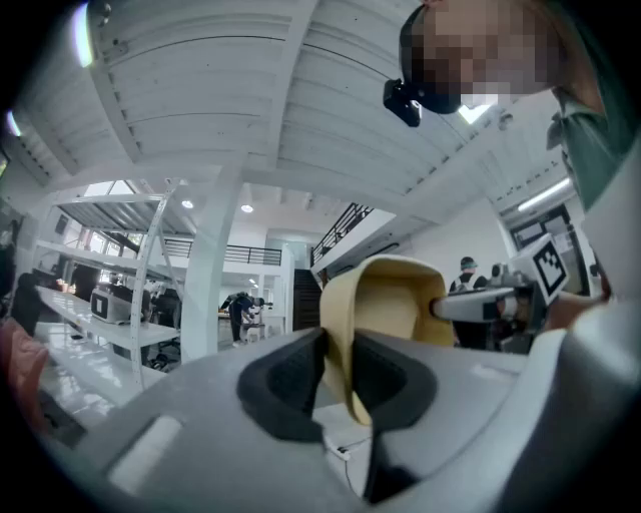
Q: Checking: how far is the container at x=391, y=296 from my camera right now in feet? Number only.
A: 0.5
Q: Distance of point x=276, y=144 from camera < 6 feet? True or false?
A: True
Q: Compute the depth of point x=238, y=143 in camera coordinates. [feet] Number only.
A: 4.3
